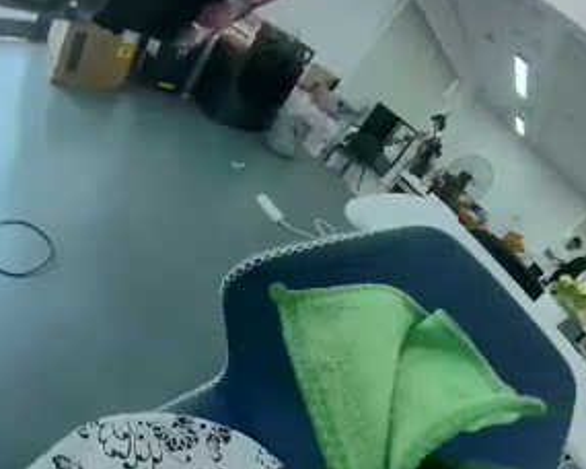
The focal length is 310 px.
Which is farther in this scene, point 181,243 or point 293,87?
point 293,87

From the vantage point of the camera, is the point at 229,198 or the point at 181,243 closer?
the point at 181,243

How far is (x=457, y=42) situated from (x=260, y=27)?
4.205m

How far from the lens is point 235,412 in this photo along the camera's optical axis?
41.4cm

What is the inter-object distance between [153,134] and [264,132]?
3.851 ft

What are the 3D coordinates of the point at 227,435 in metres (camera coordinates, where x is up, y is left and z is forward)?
(-0.262, 0.104, 0.376)

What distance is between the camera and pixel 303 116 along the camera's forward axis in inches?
105.82

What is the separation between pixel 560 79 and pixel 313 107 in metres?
3.032

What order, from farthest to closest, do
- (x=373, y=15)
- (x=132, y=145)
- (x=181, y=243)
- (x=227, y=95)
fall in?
(x=373, y=15) → (x=227, y=95) → (x=132, y=145) → (x=181, y=243)

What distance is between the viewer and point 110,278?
1016mm

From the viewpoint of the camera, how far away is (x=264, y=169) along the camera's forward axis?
226.7 cm

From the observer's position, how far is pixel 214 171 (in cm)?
190.3

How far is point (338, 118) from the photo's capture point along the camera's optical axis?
3478 mm

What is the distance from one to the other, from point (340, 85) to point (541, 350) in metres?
4.467

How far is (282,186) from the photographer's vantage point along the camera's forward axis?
221.1cm

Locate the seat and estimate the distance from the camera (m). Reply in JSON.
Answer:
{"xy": [136, 457], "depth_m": 0.304}

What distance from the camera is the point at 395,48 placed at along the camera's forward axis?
4.157m

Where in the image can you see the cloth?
[375,387]

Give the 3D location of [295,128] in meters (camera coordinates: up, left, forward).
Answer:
(0.844, 0.005, 2.541)
